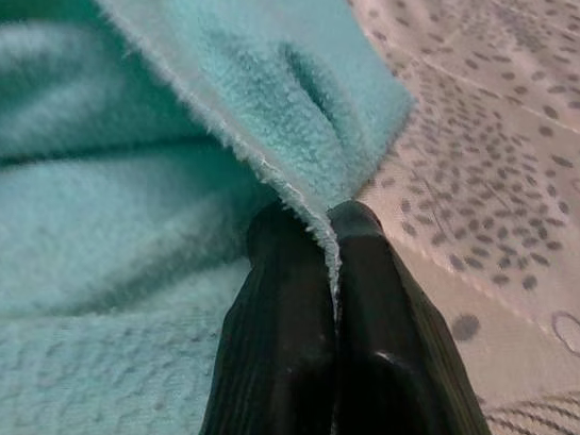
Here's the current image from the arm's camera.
The distance from the camera to the spot at pixel (484, 370) is 8.6 centimetres.
Along the camera's viewing axis, the spot at pixel (369, 186) is 11.8 centimetres out.
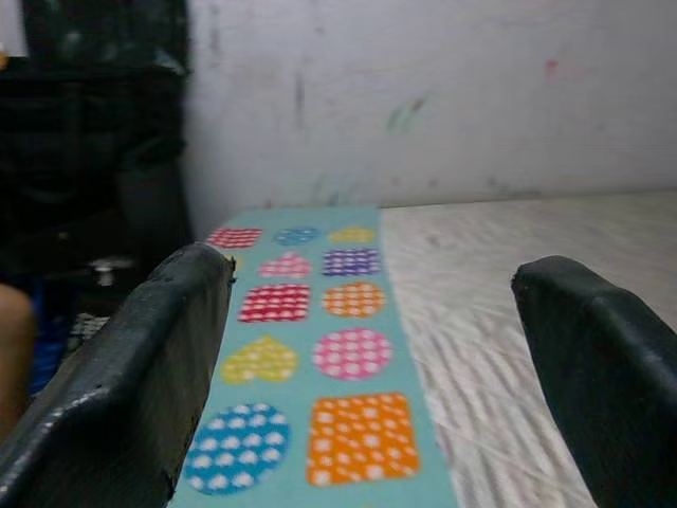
The distance from the camera to the spot at pixel (613, 457) is 7.0 centimetres.
Along the camera's viewing axis, the spot at pixel (475, 220) is 116.4 centimetres out.
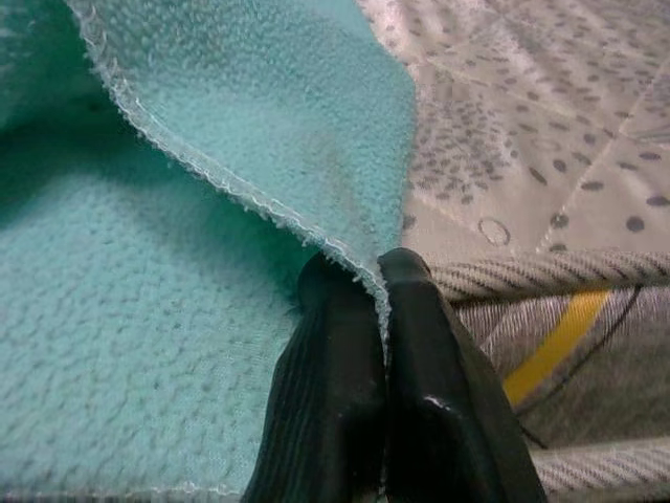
The distance from the camera to the spot at pixel (344, 122) is 13.0 centimetres.
Along the camera's viewing axis, the spot at pixel (221, 288) is 8.9 centimetres out.
